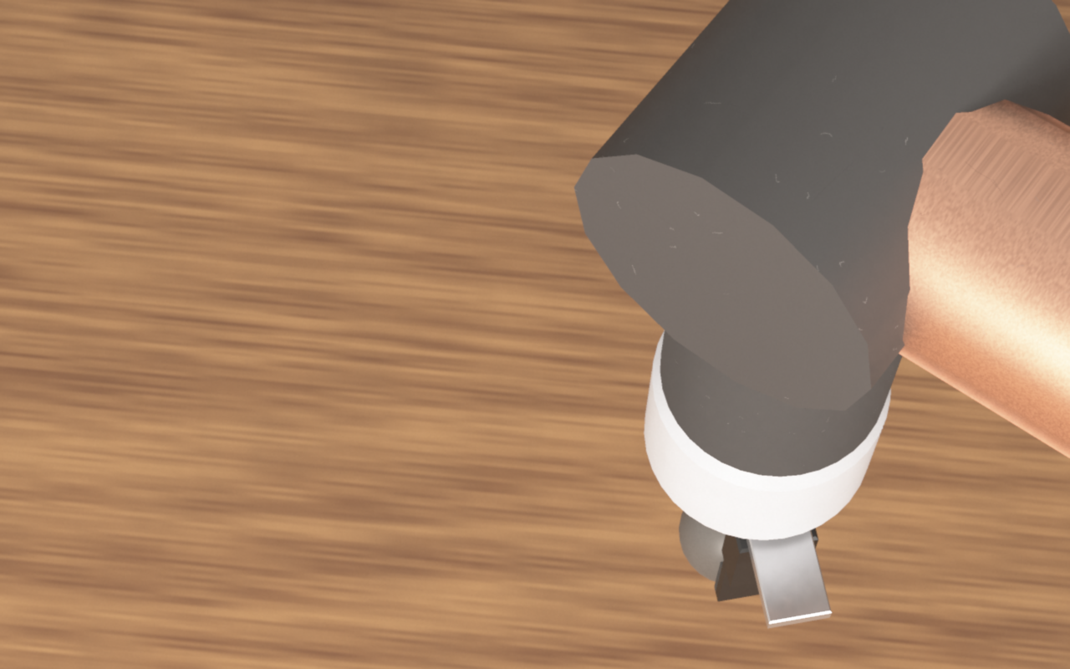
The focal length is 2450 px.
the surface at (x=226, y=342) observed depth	109.2 cm
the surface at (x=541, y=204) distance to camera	112.5 cm
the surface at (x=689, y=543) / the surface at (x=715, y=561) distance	1.2 cm
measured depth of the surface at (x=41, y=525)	105.3 cm
